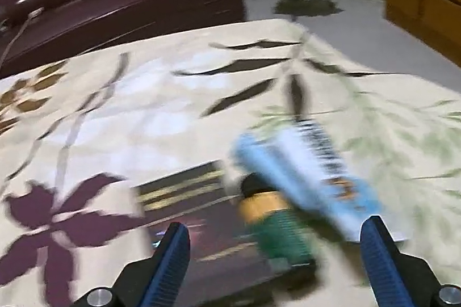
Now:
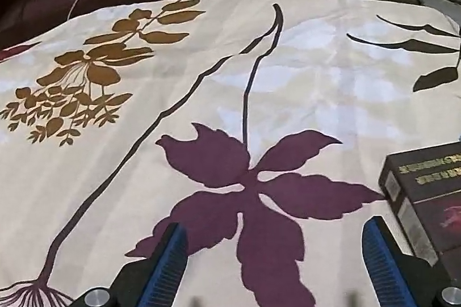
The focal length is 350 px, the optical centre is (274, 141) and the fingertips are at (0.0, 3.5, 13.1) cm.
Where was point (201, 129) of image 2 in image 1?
[31, 185]
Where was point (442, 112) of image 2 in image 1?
[226, 131]
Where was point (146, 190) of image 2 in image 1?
out of view
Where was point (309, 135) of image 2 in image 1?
[98, 178]
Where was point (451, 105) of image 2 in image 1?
[239, 122]
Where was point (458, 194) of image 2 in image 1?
[189, 214]
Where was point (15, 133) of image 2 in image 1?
out of view
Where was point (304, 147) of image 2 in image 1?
[92, 189]
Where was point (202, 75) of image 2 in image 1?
[40, 138]
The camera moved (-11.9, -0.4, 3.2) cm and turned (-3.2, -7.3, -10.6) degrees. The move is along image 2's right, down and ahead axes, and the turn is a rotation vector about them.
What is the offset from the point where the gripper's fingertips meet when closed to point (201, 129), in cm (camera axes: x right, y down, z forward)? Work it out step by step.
Match in image 1: (31, 185)
Lens distortion: too large to triangulate
Estimated depth ≈ 22.0 cm
Right of the camera = (x − centre x) × depth / focal length = (201 − 274) × 22.0 / 350 = -4.6 cm
Down from the camera = (y − centre y) × depth / focal length = (129 − 141) × 22.0 / 350 = -0.8 cm
From the fingertips = (right, down, depth) − fingertips = (-4.6, -0.8, 22.0) − (0.0, 3.5, 13.1) = (-4.6, -4.3, 8.9) cm
Is that point where the fingertips would close? no
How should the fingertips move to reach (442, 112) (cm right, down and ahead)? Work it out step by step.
Match in image 1: (226, 131)
Lens distortion: too large to triangulate
Estimated depth ≈ 22.9 cm
Right of the camera ≈ 12.0 cm
Down from the camera ≈ -2.1 cm
From the fingertips = (right, down, depth) − fingertips = (12.0, -2.1, 22.9) − (0.0, 3.5, 13.1) = (12.0, -5.6, 9.8) cm
Is that point where the fingertips would close? no
